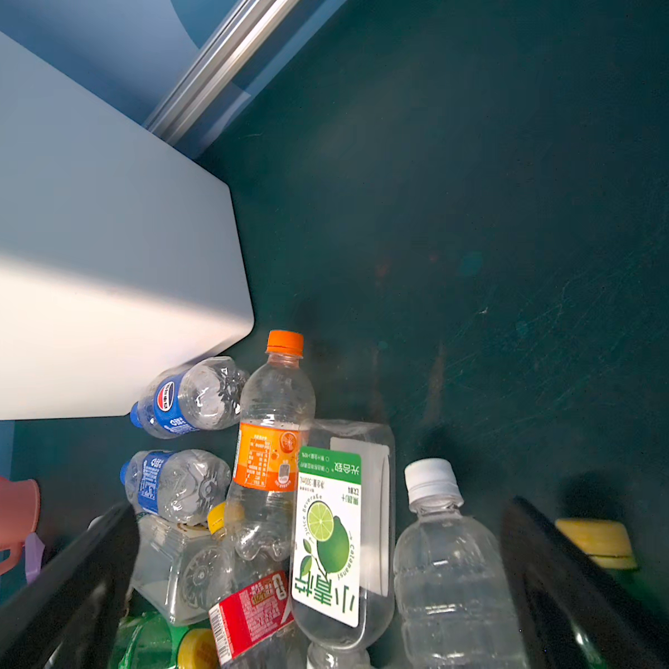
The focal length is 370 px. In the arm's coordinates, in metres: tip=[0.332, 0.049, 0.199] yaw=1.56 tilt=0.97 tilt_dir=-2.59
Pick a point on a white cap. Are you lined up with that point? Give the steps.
White cap: pixel (427, 475)
Where the gripper would land if it went straight down: (483, 470)
Error right in the picture ≈ -0.025 m
Error up in the picture ≈ -0.002 m
Picture right, in the arm's axes = (cos(yaw), sin(yaw)) = (cos(1.56), sin(1.56)) = (0.011, 1.000)
Picture up, in the arm's axes = (-sin(yaw), cos(yaw)) = (-1.000, 0.011)
Move = error right * picture right + error up * picture up = -0.025 * (0.011, 1.000) + (-0.002) * (-1.000, 0.011) = (0.002, -0.025) m
Goal = tip + move = (0.332, 0.049) + (0.002, -0.025) = (0.334, 0.024) m
Length of the move = sqrt(0.002^2 + (-0.025)^2) = 0.025 m
Lined up (within 0.02 m)? 0.025 >= 0.02, so no
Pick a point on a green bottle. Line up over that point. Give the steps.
Green bottle: pixel (602, 539)
Where the gripper would land if it went straight down: (483, 470)
Error right in the picture ≈ 0.054 m
Error up in the picture ≈ -0.025 m
Picture right, in the arm's axes = (cos(yaw), sin(yaw)) = (cos(1.56), sin(1.56)) = (0.011, 1.000)
Picture up, in the arm's axes = (-sin(yaw), cos(yaw)) = (-1.000, 0.011)
Move = error right * picture right + error up * picture up = 0.054 * (0.011, 1.000) + (-0.025) * (-1.000, 0.011) = (0.026, 0.054) m
Goal = tip + move = (0.332, 0.049) + (0.026, 0.054) = (0.358, 0.103) m
Length of the move = sqrt(0.026^2 + 0.054^2) = 0.060 m
Already lined up (within 0.02 m)? 0.060 >= 0.02, so no
